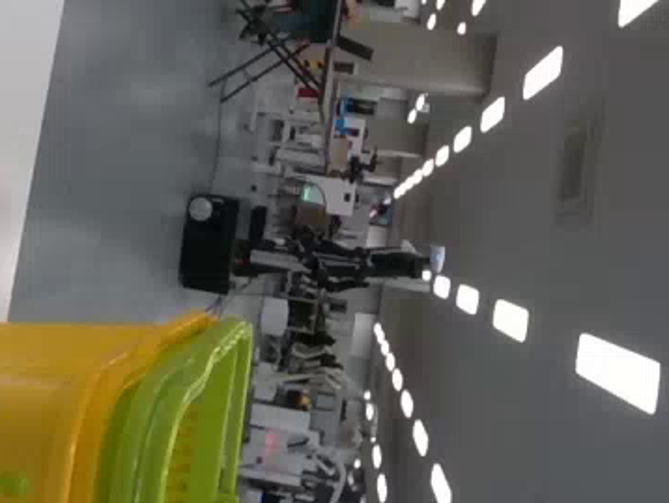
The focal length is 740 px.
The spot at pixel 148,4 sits 3.15 m from the camera.
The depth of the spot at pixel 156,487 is 0.30 m.
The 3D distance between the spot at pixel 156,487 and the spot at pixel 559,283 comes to 5.76 m.
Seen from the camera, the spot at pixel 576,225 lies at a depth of 5.55 m.
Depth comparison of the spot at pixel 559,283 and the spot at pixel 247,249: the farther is the spot at pixel 559,283.
